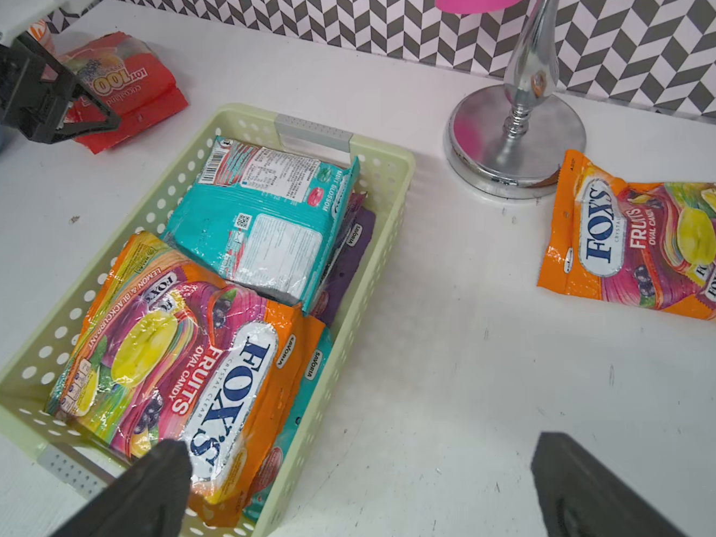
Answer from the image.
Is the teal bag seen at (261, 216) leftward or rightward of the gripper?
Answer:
left
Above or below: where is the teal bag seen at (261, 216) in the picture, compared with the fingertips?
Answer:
above
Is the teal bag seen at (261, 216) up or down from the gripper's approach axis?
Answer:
down
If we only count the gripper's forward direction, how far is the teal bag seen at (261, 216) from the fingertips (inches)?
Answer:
8.9 inches
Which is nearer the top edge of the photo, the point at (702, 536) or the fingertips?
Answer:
the fingertips
